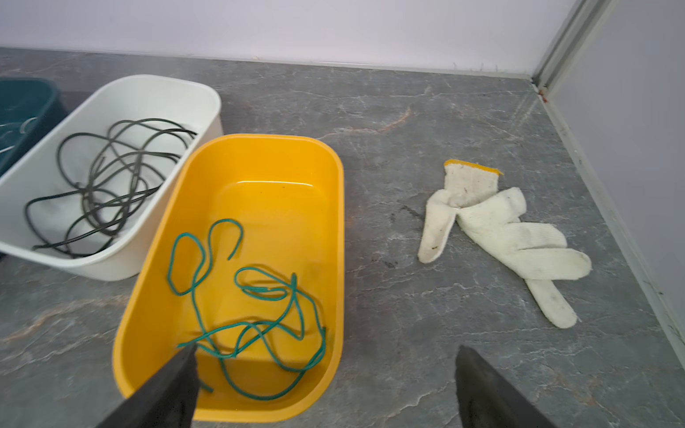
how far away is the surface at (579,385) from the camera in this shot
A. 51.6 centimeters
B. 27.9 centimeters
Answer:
B
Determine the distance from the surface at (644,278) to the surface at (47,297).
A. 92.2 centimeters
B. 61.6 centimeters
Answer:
B
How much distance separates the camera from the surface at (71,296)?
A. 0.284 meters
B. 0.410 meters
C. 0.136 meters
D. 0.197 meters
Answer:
A
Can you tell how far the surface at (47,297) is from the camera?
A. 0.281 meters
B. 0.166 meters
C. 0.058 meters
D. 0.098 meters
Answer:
A
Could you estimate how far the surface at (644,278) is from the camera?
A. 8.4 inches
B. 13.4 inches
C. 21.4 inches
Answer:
B
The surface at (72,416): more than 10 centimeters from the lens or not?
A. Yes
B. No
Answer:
A
